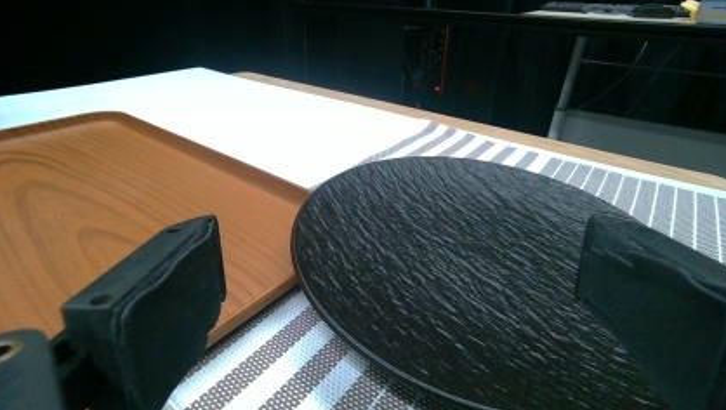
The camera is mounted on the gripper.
The depth of the spot at (692, 120) is 122.1 centimetres.
The depth of the tray near (101, 197) is 28.1 centimetres.
The depth of the plate near (457, 249) is 22.0 centimetres.
The depth of the spot at (716, 195) is 32.0 centimetres.
The depth of the spot at (495, 108) is 170.0 centimetres.
The depth of the spot at (167, 188) is 29.5 centimetres.
The spot at (132, 183) appears at a camera distance of 30.1 centimetres.
